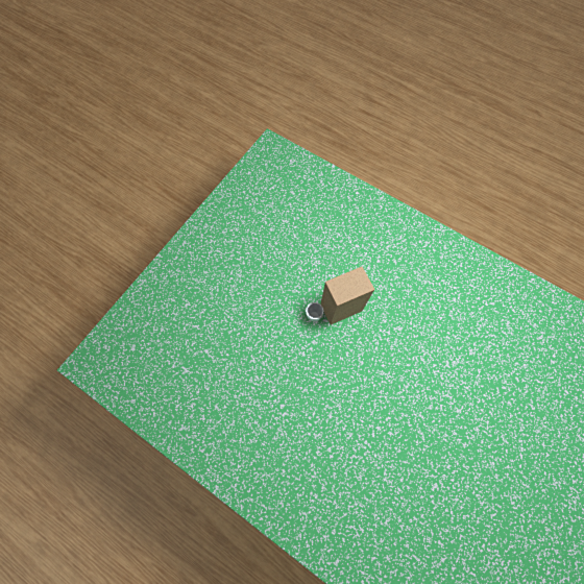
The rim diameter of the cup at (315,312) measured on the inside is 4.5 cm.
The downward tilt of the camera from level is 70°.
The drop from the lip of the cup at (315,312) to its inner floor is 5.7 cm.
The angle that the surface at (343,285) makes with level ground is 0°.
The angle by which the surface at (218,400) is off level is 0°.
